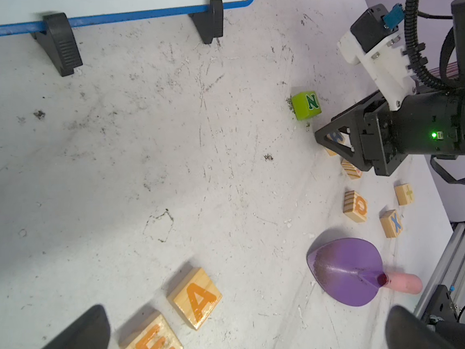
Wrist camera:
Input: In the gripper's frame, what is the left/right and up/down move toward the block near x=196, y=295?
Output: 4.1 centimeters left and 8.8 centimeters down.
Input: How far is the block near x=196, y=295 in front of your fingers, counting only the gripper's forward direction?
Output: Approximately 8.2 centimeters.
